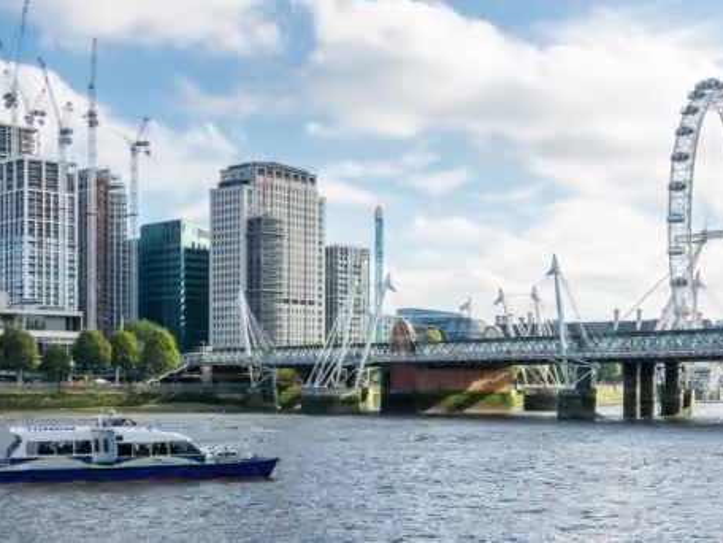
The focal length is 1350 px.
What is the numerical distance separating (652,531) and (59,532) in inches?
1020

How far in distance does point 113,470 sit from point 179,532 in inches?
663

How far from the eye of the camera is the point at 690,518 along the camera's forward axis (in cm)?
6402

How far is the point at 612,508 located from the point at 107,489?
1039 inches

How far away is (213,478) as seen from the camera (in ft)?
251

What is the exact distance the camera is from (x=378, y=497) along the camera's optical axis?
7173 centimetres

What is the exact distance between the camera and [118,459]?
7418cm

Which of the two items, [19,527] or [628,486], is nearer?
[19,527]

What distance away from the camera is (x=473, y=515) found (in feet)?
214

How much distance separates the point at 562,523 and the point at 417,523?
259 inches

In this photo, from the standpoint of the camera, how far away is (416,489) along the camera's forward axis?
75.7 metres

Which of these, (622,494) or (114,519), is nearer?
(114,519)

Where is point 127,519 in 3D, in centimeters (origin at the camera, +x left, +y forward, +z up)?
(1069, 6146, -1134)

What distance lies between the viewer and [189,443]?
252 ft

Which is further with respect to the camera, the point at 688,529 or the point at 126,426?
the point at 126,426

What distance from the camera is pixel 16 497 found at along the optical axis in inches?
2682

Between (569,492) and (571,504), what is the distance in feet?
15.6

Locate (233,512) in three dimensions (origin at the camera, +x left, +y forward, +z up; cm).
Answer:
(613, 6468, -1153)

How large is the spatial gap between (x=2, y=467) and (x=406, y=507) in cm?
2215

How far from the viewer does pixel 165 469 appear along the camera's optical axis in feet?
246

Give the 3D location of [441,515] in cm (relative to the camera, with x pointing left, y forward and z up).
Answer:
(-386, 6525, -1174)
